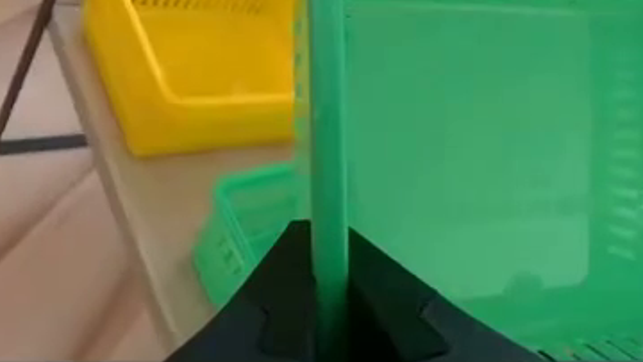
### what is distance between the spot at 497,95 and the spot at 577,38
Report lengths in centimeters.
around 3.6 cm

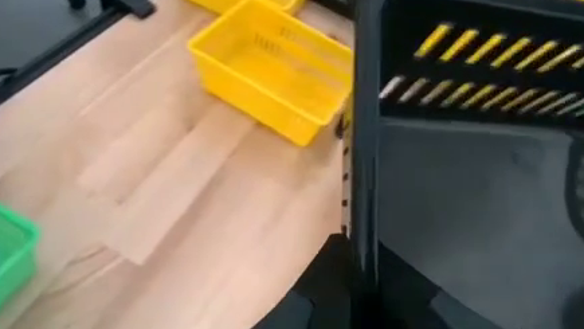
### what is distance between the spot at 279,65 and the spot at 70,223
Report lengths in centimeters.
around 27.1 cm

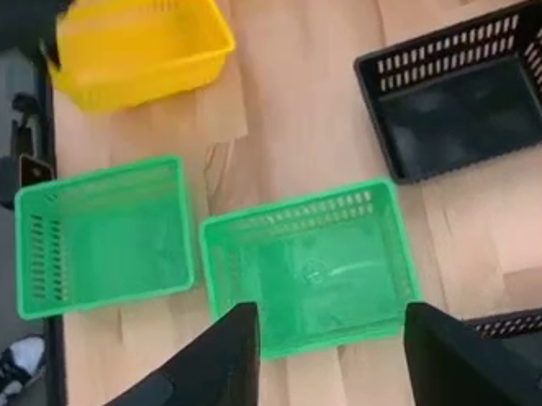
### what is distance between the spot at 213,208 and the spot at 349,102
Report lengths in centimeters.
around 15.4 cm

